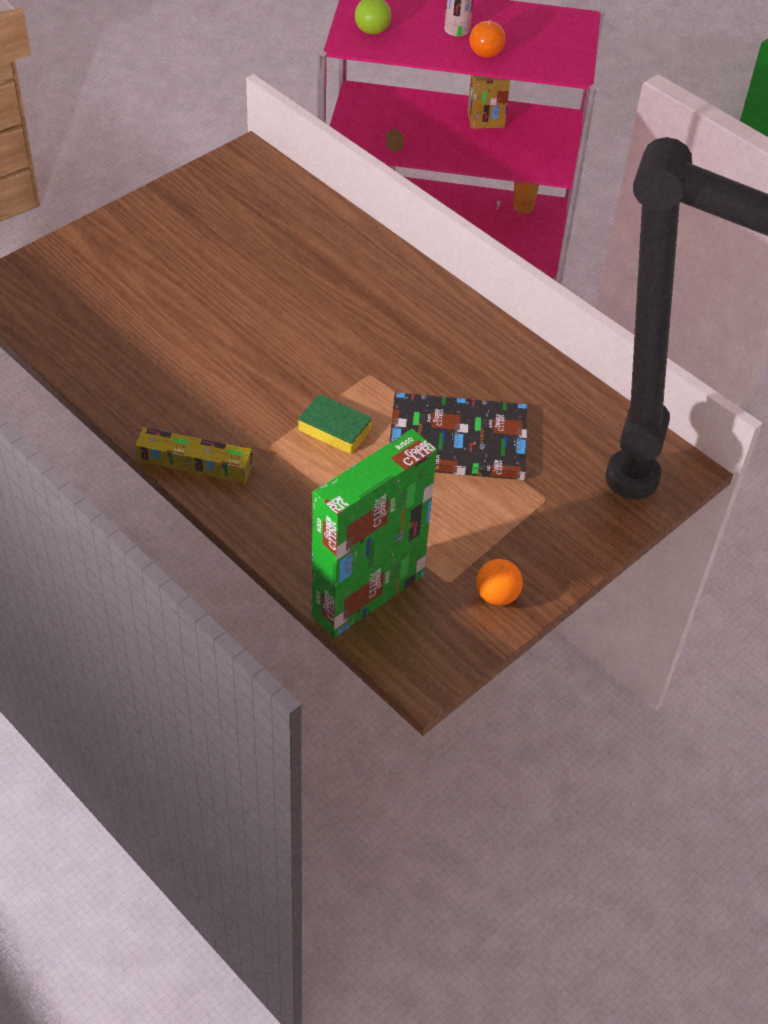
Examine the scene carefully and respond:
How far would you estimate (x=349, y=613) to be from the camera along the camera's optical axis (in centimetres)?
226.8

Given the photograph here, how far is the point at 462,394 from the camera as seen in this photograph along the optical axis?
2639mm

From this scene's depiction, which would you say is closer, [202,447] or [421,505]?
[421,505]

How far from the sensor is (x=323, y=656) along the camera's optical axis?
3189 mm

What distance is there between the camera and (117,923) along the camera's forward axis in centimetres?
277.9

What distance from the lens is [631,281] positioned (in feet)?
12.33

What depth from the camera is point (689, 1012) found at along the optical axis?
8.913 ft

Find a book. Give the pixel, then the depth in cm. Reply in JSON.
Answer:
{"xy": [466, 433], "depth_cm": 254.8}

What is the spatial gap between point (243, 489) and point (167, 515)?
990 mm

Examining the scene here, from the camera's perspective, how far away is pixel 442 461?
2503mm

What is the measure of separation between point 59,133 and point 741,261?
2.10 meters

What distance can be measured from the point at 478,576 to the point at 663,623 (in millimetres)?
760

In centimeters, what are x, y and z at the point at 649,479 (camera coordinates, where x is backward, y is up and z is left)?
(-248.0, 5.6, -45.4)

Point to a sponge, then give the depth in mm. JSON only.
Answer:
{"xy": [335, 423], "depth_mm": 2534}

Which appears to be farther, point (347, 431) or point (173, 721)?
point (347, 431)

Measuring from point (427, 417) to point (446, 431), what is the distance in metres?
0.05

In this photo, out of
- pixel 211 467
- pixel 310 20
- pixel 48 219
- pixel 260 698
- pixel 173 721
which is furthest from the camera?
pixel 310 20

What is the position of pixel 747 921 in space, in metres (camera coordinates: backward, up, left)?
(-2.837, -0.802, -0.712)

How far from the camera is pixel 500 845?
291.8cm
